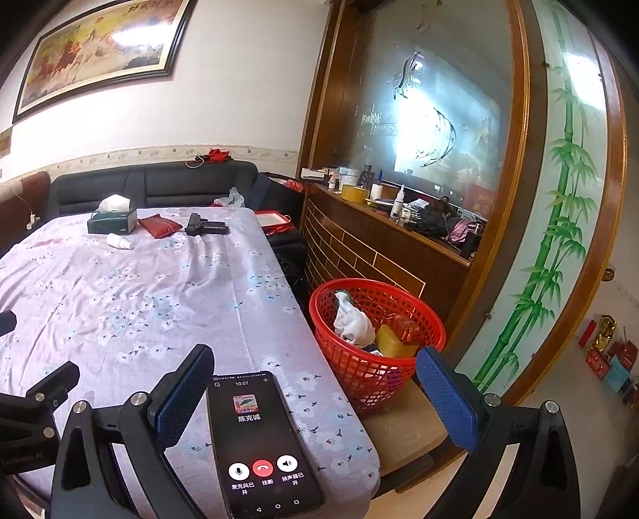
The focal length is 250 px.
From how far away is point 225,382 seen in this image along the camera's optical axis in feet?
0.750

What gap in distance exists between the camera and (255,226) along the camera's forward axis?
0.682 meters

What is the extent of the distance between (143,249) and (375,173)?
96.0 cm

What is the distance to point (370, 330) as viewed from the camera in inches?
14.08

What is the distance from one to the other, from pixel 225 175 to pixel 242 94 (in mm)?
696

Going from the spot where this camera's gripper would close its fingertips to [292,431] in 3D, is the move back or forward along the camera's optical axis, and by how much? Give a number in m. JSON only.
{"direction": "forward", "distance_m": 0.060}

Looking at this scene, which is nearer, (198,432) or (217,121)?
(198,432)

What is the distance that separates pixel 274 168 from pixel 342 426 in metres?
1.906

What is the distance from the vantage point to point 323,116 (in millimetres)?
1265

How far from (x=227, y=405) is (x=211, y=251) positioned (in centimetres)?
37.8

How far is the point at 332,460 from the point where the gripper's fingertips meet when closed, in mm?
138

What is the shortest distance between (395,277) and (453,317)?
22.9 centimetres

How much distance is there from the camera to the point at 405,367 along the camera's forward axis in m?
0.260

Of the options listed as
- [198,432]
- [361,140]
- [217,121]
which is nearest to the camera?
[198,432]

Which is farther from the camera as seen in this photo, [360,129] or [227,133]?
[227,133]

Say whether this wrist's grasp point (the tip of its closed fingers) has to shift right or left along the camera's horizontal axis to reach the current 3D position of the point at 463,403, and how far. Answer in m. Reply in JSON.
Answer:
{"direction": "right", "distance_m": 0.049}

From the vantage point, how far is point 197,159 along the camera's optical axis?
147.4cm

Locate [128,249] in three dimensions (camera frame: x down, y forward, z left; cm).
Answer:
(-6.0, 44.1, 42.7)

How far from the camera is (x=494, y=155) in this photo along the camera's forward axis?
490mm

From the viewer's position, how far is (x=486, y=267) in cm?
44.9

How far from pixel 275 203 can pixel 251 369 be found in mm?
1322

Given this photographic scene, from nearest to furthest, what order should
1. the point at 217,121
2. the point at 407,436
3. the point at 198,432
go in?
the point at 198,432 → the point at 407,436 → the point at 217,121

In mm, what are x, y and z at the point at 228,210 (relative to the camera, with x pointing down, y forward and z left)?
(-228, 794, 301)

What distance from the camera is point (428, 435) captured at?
34.0cm

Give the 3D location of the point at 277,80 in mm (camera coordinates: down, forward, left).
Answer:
(-1528, 1450, 297)

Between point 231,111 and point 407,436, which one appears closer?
point 407,436

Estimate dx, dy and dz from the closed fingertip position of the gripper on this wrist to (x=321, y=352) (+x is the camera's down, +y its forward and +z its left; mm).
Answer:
(64, 182, -7)
